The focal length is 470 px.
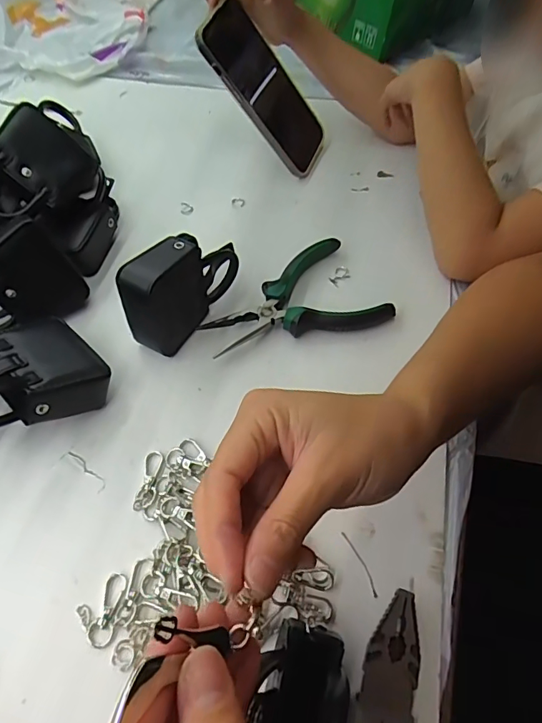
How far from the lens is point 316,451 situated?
0.199 metres

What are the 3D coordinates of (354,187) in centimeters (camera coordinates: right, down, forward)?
(8.8, -18.2, 49.4)

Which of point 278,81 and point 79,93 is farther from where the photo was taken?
point 79,93

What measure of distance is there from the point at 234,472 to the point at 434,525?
179 millimetres

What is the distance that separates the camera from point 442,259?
0.409 m

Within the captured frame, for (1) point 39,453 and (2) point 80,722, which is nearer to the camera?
(2) point 80,722

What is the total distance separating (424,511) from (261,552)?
0.177 m

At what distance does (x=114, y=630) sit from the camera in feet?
0.911

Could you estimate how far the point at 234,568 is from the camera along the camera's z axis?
0.568ft

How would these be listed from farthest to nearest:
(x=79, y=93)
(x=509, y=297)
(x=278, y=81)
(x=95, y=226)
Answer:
1. (x=79, y=93)
2. (x=278, y=81)
3. (x=95, y=226)
4. (x=509, y=297)

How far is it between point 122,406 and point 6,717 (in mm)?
194

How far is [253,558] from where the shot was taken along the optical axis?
6.92 inches

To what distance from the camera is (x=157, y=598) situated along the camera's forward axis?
0.284m

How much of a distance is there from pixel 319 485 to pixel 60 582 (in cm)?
20.3

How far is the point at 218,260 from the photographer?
390 millimetres

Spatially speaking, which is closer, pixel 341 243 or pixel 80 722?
pixel 80 722

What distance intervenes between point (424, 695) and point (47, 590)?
230mm

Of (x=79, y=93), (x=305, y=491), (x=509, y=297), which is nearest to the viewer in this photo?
(x=305, y=491)

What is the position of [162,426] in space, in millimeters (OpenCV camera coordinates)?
(-81, 49, 351)

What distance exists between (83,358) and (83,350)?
1.0 cm

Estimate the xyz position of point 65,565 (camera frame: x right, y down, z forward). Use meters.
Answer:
(-0.131, 0.130, 0.301)

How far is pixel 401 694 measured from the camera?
0.812ft

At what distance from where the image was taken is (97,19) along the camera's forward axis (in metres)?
0.676
